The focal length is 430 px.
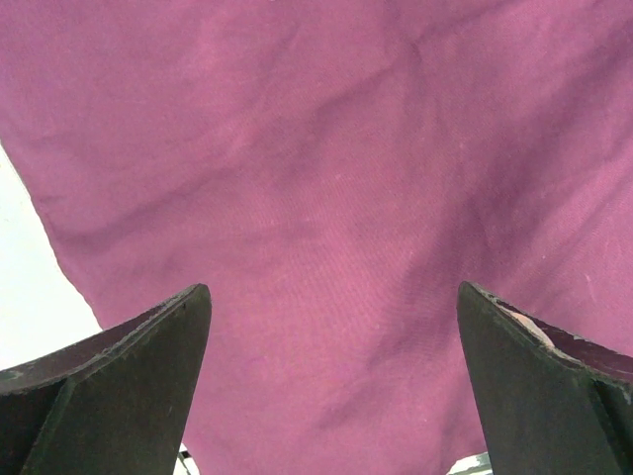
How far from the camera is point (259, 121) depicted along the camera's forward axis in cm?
28.3

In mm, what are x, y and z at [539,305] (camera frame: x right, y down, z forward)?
(152, 46, 283)

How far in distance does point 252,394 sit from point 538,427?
0.277 m

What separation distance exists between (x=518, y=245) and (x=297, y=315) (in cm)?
16.0

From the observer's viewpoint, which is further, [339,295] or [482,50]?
[339,295]

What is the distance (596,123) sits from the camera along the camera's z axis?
249 millimetres

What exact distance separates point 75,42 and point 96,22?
20mm

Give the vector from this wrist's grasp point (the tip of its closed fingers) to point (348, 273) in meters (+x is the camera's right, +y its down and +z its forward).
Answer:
(0.017, 0.006, 0.148)

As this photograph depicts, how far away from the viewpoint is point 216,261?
0.312 m

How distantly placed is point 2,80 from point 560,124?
372mm

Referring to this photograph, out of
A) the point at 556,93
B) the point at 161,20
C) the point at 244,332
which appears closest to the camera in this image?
the point at 556,93

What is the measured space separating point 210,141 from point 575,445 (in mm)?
269

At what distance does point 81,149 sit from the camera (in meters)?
0.308

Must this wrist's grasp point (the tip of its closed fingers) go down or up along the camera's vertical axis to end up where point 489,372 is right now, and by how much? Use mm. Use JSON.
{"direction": "down", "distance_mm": 18}

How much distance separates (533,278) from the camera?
0.913 ft

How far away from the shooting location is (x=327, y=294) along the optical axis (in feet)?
0.997

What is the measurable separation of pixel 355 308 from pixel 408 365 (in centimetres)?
5.7

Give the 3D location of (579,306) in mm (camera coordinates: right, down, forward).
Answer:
(178, 47, 279)

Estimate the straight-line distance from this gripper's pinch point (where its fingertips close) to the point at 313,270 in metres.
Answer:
0.153

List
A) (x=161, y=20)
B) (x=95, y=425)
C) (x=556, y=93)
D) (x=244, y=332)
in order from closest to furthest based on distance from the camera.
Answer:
1. (x=95, y=425)
2. (x=556, y=93)
3. (x=161, y=20)
4. (x=244, y=332)

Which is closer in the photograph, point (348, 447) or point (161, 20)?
point (161, 20)

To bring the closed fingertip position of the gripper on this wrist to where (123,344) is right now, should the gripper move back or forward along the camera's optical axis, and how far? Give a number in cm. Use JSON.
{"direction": "back", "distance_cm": 5.6}

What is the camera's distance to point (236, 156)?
0.955ft

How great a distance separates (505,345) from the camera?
10.2 centimetres

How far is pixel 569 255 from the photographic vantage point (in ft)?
0.890

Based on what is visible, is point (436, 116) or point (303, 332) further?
point (303, 332)

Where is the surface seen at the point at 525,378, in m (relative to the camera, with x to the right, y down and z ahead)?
(0.046, 0.031, 0.092)
